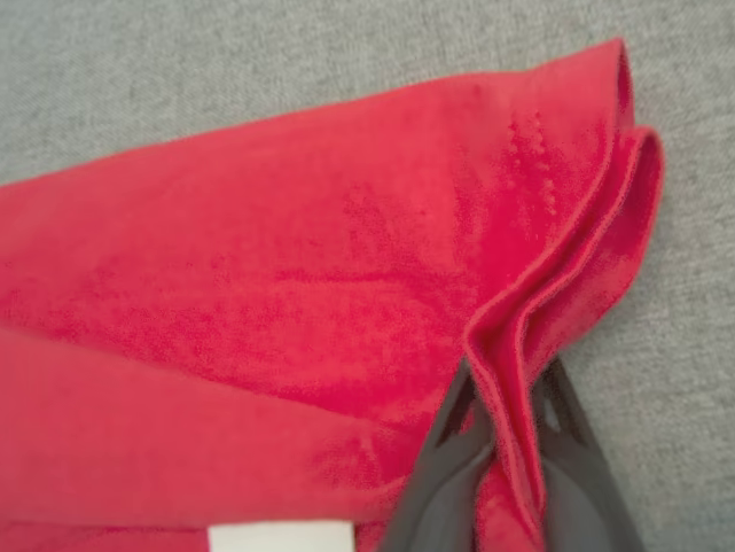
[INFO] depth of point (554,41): 11.3 cm.
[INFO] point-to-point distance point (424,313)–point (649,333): 3.9 cm.
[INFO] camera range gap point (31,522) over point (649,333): 3.5 cm.
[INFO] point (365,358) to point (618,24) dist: 8.3 cm.
